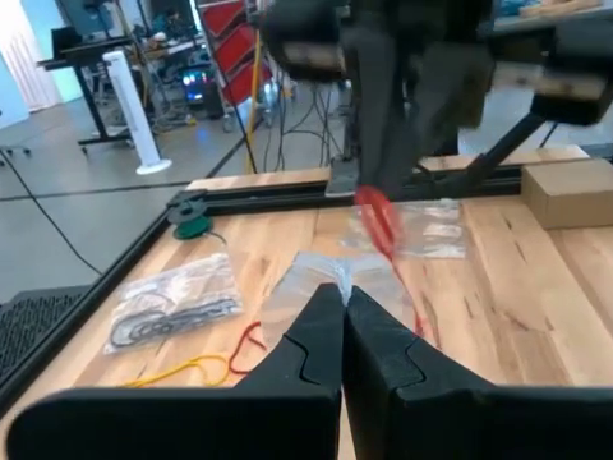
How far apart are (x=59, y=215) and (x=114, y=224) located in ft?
2.00

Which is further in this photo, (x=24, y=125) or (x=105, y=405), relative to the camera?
(x=24, y=125)

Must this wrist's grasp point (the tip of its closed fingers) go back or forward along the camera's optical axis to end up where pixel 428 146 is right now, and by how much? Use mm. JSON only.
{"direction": "forward", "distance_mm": 103}

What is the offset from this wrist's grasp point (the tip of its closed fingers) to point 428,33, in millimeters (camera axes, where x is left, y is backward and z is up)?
(-53, -103, 121)

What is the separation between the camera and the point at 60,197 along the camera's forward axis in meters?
3.25

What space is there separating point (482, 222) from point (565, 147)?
0.30 meters

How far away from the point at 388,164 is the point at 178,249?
51.8 cm

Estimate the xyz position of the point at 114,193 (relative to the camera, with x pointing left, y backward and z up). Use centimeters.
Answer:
(147.2, -314.5, 27.9)

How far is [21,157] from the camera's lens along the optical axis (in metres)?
4.49

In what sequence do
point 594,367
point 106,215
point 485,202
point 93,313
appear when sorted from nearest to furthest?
point 594,367 → point 93,313 → point 485,202 → point 106,215

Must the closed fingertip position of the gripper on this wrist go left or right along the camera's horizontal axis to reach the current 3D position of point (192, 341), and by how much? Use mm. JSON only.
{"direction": "left", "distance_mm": 138}

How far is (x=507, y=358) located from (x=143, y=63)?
424.3cm

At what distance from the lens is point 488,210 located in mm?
608

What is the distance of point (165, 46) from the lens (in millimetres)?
4290

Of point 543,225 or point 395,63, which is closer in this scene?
point 395,63

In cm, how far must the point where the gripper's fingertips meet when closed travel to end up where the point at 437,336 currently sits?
33.8

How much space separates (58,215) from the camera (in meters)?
2.93

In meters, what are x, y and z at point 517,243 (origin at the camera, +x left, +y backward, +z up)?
(-0.270, -0.528, -0.017)

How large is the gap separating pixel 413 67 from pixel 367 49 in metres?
0.03

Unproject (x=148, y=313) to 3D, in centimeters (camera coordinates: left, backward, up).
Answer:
(19.7, -51.1, -10.4)

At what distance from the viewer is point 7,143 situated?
476.9cm

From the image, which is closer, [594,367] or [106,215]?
[594,367]

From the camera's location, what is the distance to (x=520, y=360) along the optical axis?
14.59 inches

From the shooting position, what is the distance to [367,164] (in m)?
0.21

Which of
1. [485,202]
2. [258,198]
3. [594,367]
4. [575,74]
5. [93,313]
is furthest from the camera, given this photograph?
[258,198]

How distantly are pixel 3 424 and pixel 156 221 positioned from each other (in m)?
0.39

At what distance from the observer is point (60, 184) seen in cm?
354.8
